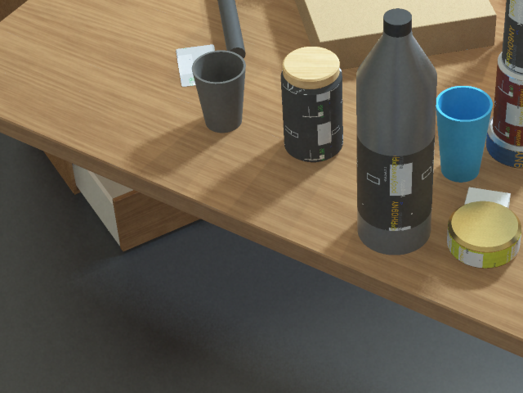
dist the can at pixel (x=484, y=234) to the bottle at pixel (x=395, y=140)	0.18 m.
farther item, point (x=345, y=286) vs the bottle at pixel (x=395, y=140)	Point (x=345, y=286).
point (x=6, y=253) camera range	2.91 m.
